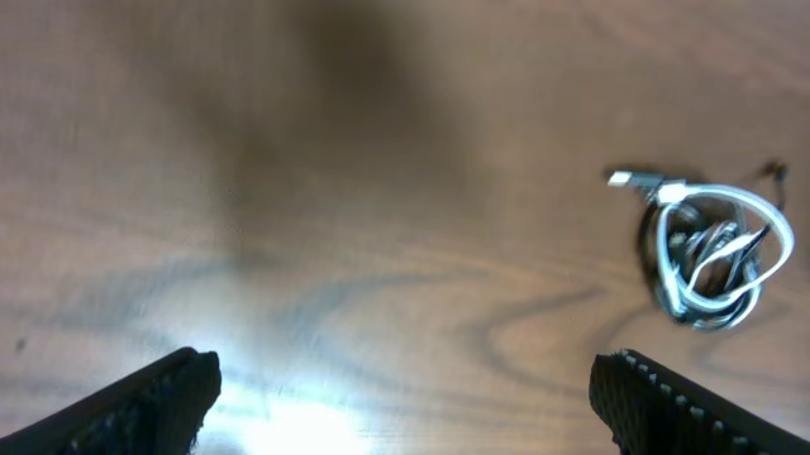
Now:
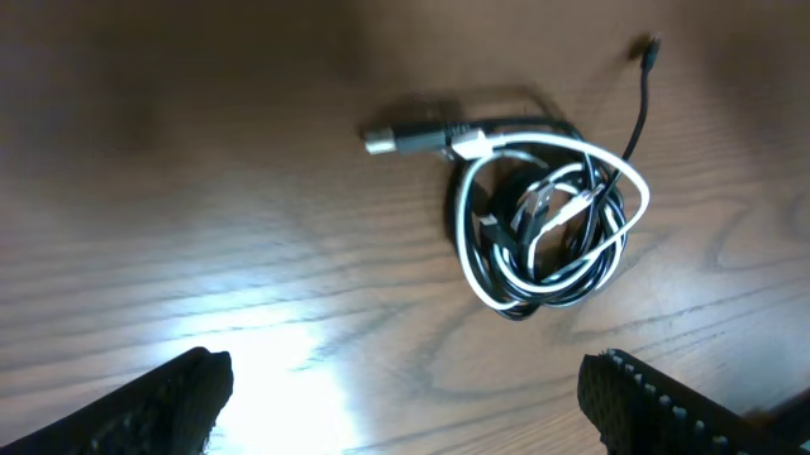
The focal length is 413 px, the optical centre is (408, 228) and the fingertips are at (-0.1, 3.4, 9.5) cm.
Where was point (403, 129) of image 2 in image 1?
[637, 170]
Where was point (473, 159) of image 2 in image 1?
[665, 204]
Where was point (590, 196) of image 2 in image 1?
[746, 240]
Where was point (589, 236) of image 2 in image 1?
[732, 280]
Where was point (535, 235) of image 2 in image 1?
[703, 262]
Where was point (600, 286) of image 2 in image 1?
[732, 327]
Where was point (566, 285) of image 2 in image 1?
[717, 307]
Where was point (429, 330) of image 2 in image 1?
[612, 316]
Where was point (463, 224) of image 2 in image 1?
[664, 236]
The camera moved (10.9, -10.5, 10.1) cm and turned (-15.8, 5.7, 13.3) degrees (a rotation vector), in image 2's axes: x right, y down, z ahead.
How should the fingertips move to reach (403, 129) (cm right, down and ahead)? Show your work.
Match in image 1: (637, 170)
Lens distortion: small
Corrected for the turn = (637, 170) rotated by (15.8, -5.7, -13.3) degrees = (572, 2)
Parallax in x = 572 - 403 = 169 px
Pixels from centre = 572 - 408 = 164 px
Depth = (focal length * move right - pixels from centre * move ahead) / parallax = (413 * 10.9 - 164 * 10.1) / 169 = (4501.7 - 1656.4) / 169 = 2845.3 / 169 = 16.8 cm
Right of the camera = (x - centre x) * depth / focal length = (403 - 408) * 16.8 / 413 = -0.2 cm
Down from the camera = (y - centre y) * depth / focal length = (129 - 228) * 16.8 / 413 = -4.0 cm
Offset = (right, down, depth) - fingertips = (-0.2, -4.0, 16.8) - (-0.1, 3.4, 9.5) = (-0.1, -7.4, 7.3) cm
Between the fingers? no
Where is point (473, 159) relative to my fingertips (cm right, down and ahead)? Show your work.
Match in image 1: (665, 204)
Lens distortion: small
Corrected for the turn = (665, 204) rotated by (15.8, -5.7, -13.3) degrees = (602, 34)
Parallax in x = 602 - 473 = 129 px
Pixels from centre = 602 - 408 = 194 px
Depth = (focal length * move right - pixels from centre * move ahead) / parallax = (413 * 10.9 - 194 * 10.1) / 129 = (4501.7 - 1959.4) / 129 = 2542.3 / 129 = 19.7 cm
Right of the camera = (x - centre x) * depth / focal length = (473 - 408) * 19.7 / 413 = 3.1 cm
Down from the camera = (y - centre y) * depth / focal length = (159 - 228) * 19.7 / 413 = -3.3 cm
Offset = (right, down, depth) - fingertips = (3.1, -3.3, 19.7) - (-0.1, 3.4, 9.5) = (3.2, -6.7, 10.2) cm
Between the fingers? no
